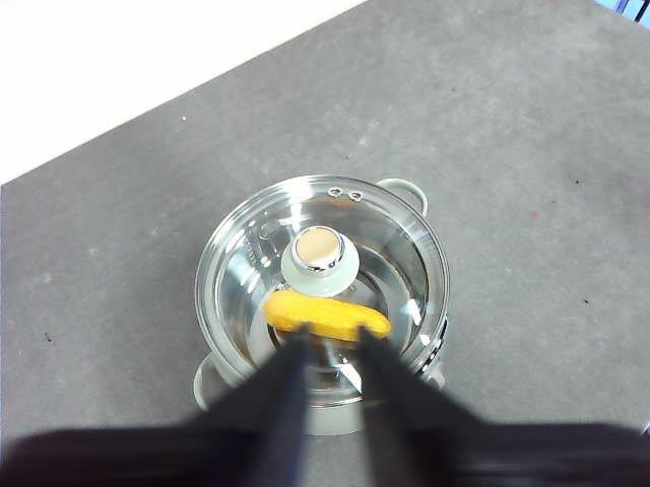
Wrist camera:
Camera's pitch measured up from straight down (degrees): 31
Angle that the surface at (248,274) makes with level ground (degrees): 55
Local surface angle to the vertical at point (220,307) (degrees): 48
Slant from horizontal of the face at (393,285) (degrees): 40
